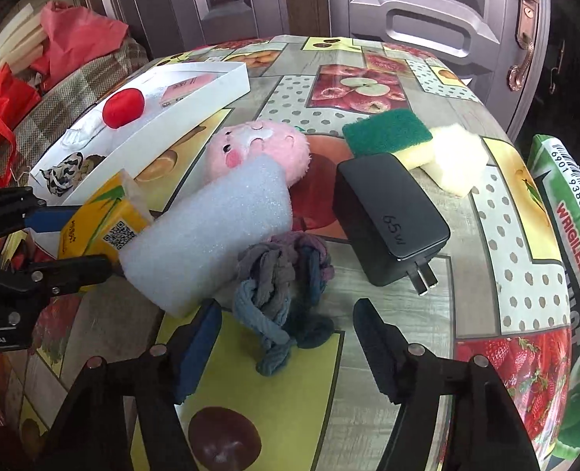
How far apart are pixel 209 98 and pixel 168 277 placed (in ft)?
0.687

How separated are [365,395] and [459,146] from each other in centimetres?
19.2

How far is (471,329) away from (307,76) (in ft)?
1.128

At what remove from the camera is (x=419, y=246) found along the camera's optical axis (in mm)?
99

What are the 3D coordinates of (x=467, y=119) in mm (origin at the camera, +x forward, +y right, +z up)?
(215, 225, 147)

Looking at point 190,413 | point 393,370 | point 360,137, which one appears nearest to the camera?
point 393,370

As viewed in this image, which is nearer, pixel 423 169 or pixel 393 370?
pixel 393 370

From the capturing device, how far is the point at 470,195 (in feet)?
0.517

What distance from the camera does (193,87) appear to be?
23.8 cm

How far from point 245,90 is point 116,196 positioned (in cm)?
22.8

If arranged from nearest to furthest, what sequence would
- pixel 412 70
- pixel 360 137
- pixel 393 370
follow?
1. pixel 393 370
2. pixel 360 137
3. pixel 412 70

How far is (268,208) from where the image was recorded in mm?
106

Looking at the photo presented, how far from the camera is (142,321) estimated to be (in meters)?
0.121

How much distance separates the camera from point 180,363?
0.066 meters

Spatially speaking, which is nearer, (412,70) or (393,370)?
(393,370)

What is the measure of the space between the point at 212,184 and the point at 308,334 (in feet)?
0.285

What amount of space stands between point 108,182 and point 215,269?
9.4 centimetres

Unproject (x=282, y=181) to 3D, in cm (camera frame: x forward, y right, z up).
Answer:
(10.9, -0.3, 2.5)

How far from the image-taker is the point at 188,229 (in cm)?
9.9

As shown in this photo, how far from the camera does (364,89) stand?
0.253 meters

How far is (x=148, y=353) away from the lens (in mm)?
66

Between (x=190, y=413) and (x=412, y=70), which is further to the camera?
(x=412, y=70)

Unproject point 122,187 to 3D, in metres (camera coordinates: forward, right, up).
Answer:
(0.109, -0.093, 0.027)
